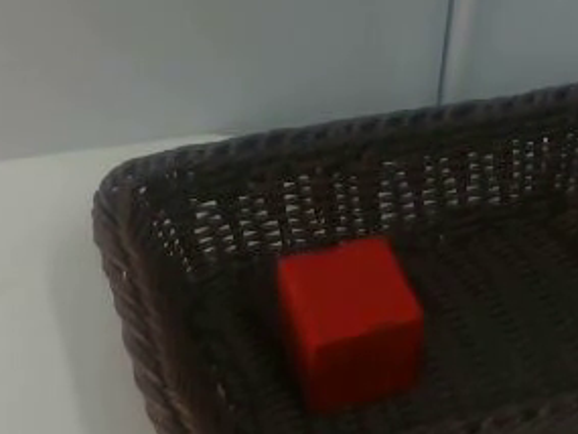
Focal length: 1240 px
Operator: What width must the gripper clear to close on the red cube at (349, 321)? [inches]
Robot: That'd be about 2.2 inches.
Operator: For this image, determine the depth of the red cube at (349, 321). [inches]
Robot: It's about 20.1 inches away.
